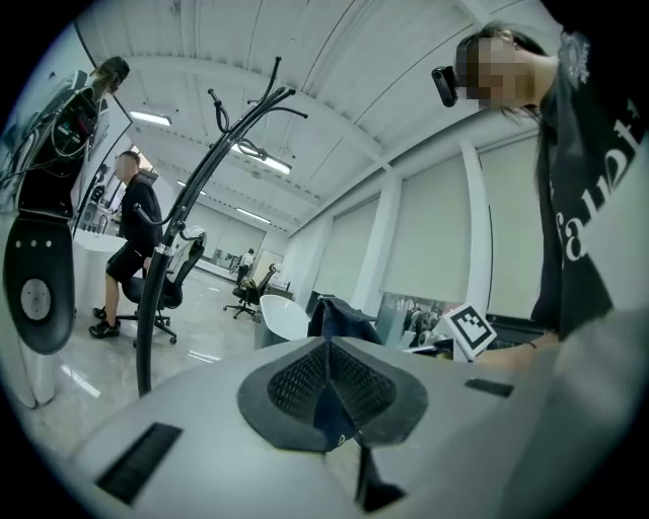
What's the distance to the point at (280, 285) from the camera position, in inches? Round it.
About 136 inches from the camera.
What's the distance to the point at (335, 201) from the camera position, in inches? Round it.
About 134 inches from the camera.
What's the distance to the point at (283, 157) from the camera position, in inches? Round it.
About 101 inches from the camera.
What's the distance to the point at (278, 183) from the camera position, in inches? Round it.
About 127 inches from the camera.
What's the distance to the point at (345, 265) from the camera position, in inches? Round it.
About 102 inches from the camera.
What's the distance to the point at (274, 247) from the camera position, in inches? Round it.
About 187 inches from the camera.
